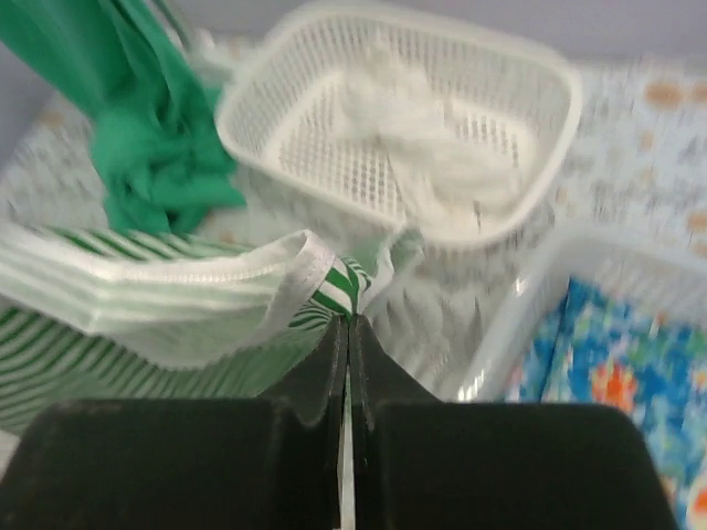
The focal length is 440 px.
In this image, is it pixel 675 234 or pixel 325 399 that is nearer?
pixel 325 399

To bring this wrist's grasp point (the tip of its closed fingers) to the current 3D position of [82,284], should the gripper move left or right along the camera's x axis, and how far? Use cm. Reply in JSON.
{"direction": "left", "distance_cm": 10.8}

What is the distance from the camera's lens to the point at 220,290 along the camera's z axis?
17.4cm

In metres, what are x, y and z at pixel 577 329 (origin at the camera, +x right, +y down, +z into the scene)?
(0.175, 0.047, 0.337)

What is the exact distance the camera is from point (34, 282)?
6.77 inches

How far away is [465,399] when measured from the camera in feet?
0.993

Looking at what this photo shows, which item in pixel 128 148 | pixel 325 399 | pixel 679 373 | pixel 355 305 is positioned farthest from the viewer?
pixel 128 148

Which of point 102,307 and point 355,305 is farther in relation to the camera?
point 102,307

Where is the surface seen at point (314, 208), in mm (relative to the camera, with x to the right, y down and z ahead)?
(-47, -73, 512)

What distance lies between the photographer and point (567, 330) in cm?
34.1

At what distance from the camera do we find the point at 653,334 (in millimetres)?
328

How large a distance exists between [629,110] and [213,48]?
557 millimetres

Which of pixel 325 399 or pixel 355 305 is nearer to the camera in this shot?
pixel 325 399

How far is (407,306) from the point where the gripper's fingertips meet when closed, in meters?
0.302

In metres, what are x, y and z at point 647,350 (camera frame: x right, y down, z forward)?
(0.223, 0.061, 0.326)

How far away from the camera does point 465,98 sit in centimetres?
51.7

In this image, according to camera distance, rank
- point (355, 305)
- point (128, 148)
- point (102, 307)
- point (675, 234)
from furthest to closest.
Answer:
point (128, 148) → point (675, 234) → point (102, 307) → point (355, 305)

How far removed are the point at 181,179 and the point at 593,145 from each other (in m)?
0.472

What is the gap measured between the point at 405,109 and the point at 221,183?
23.5 centimetres

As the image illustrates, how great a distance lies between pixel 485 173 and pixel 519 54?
0.133 m

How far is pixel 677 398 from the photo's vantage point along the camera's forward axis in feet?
1.020

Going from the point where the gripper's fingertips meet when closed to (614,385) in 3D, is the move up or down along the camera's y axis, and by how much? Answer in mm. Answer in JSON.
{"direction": "down", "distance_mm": 67}

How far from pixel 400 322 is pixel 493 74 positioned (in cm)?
29.1

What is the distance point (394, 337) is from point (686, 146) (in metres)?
0.373

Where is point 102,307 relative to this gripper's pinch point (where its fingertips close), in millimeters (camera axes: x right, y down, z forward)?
(-100, -4, 24)

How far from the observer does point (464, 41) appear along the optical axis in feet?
1.521

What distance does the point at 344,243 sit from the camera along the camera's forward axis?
1.597 ft
